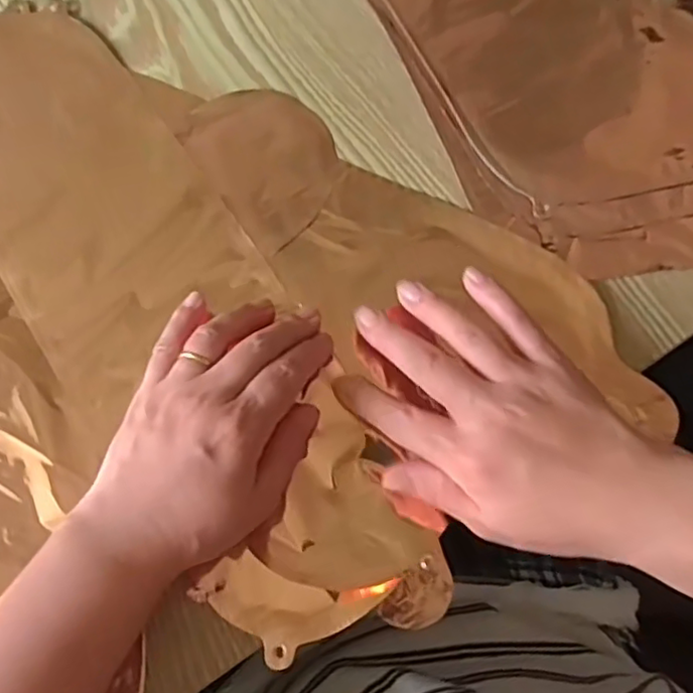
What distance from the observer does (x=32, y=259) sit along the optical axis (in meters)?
0.347

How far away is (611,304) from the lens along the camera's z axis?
0.369m

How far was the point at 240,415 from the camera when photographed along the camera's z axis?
0.288 meters

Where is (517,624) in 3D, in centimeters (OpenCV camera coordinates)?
(10.7, 17.7, 41.7)

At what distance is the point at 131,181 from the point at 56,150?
0.162 ft

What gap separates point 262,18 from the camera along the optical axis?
0.404 meters

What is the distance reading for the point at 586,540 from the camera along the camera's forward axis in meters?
0.292

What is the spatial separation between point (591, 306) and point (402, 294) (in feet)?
0.349

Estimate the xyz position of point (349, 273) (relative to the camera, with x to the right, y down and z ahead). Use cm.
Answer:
(0.0, -4.0, 36.2)

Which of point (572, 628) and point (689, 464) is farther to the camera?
point (572, 628)

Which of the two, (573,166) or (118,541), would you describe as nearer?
(118,541)

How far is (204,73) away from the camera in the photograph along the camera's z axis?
38.9cm

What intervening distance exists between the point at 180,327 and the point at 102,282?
0.063 m

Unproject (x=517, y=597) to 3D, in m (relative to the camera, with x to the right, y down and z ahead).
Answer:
(0.116, 0.174, 0.452)

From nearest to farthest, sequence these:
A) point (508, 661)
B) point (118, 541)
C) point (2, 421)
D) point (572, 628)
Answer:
point (118, 541), point (2, 421), point (508, 661), point (572, 628)

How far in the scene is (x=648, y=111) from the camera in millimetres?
398

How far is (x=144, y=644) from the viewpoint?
0.989 ft

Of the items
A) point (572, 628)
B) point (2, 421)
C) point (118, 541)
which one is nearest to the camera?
point (118, 541)

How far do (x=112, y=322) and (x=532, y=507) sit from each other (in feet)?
0.765

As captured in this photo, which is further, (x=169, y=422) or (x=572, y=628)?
(x=572, y=628)

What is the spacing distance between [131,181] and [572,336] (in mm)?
262

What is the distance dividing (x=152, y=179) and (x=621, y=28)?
11.78 inches

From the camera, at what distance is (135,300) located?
35.2 cm
